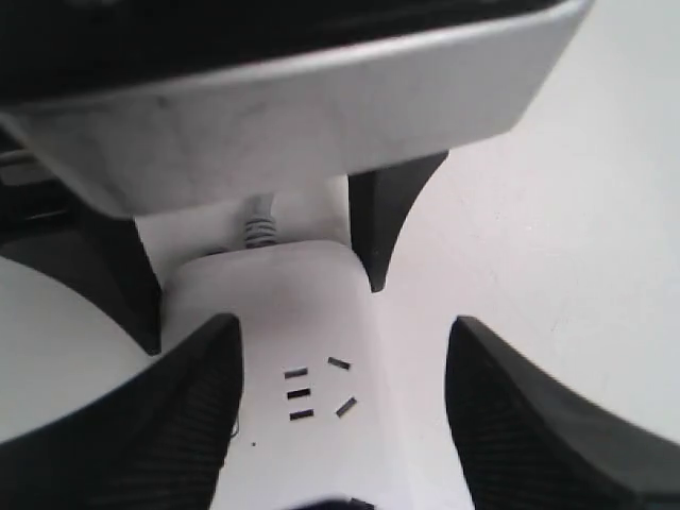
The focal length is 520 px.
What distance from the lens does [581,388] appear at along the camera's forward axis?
0.205 meters

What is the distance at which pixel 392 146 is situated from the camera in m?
0.069

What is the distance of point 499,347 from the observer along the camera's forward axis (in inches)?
3.92

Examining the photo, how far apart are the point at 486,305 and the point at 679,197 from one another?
104 mm

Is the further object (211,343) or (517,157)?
(517,157)

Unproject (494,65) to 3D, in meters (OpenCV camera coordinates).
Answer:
(0.018, -0.020, 0.062)

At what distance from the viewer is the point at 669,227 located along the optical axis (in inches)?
8.97

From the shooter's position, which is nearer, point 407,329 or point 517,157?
point 407,329

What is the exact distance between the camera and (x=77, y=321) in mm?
193

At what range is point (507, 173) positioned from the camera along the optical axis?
0.754 ft

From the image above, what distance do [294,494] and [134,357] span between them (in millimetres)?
77

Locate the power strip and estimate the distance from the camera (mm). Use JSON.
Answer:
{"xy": [309, 320], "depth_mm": 174}

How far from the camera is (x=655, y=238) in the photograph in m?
0.226

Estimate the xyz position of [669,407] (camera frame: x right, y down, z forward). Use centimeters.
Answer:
(12.9, 6.8, 20.6)

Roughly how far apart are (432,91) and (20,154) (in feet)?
0.370

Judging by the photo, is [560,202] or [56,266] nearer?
[56,266]

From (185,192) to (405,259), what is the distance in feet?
0.509

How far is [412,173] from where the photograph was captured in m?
0.148
